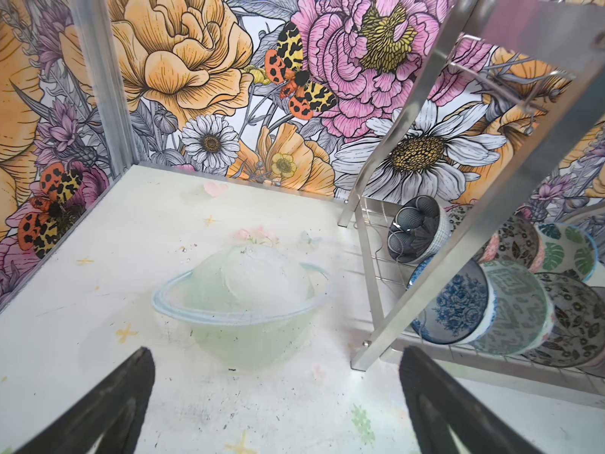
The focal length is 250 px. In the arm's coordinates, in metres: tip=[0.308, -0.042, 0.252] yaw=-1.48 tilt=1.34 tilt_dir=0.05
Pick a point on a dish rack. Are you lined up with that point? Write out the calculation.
Dish rack: pixel (574, 43)
Spot straight below the gripper: below the image
Gap right in the image ≈ 0.163 m
Gap up in the image ≈ 0.136 m
Image right, in the arm's axes = (cos(yaw), sin(yaw)) = (cos(-1.48), sin(-1.48)) = (0.091, -0.996)
Image up, in the arm's axes = (-sin(yaw), cos(yaw)) = (0.996, 0.091)
Move = gap right * image right + gap up * image up = 0.163 * (0.091, -0.996) + 0.136 * (0.996, 0.091) = (0.150, -0.150) m
Goal = tip + move = (0.308, -0.042) + (0.150, -0.150) = (0.458, -0.192) m
Distance to move = sqrt(0.150^2 + (-0.150)^2) = 0.212 m
Lined up (within 0.02 m)? 0.212 >= 0.02, so no
